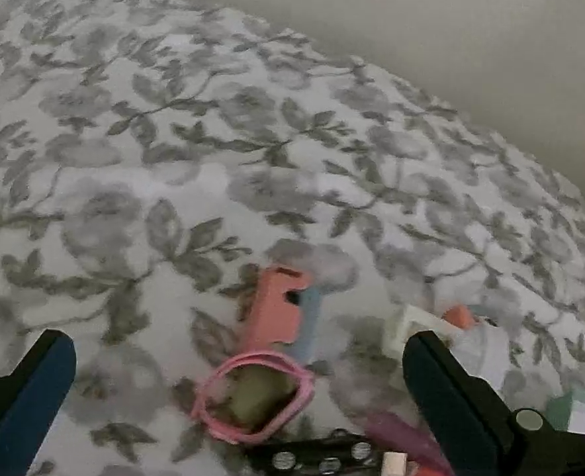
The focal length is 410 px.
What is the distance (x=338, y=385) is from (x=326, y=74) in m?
0.35

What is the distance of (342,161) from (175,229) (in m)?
0.17

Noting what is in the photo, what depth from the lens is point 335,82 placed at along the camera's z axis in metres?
0.45

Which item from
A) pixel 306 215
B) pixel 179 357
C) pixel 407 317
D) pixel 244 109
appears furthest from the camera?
pixel 244 109

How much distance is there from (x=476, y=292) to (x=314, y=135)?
0.21m

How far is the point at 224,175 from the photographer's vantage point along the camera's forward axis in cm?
31.4

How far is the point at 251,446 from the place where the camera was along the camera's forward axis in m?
0.21

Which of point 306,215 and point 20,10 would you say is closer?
point 306,215

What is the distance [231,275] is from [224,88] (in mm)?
217

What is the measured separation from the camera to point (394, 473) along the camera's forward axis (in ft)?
0.69

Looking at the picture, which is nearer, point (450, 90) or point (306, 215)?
point (306, 215)

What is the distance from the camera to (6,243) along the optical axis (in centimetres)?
23.9

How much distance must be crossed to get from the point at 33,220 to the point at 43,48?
26.1 cm

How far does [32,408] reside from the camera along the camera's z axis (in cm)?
7.3

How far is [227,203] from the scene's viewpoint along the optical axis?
12.23 inches

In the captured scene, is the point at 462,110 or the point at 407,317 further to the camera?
the point at 462,110

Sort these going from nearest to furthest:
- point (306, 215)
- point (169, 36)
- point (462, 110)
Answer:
point (306, 215)
point (169, 36)
point (462, 110)

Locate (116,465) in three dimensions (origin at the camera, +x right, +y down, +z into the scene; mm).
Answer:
(-94, 131, 188)

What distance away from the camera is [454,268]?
32.3 cm

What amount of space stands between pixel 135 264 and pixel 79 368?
82 millimetres

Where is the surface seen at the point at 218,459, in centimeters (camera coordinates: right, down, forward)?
(-3.9, 12.9, 20.7)

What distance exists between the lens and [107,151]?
12.26 inches

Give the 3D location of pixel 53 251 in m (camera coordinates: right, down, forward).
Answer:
(-0.166, 0.011, 0.248)
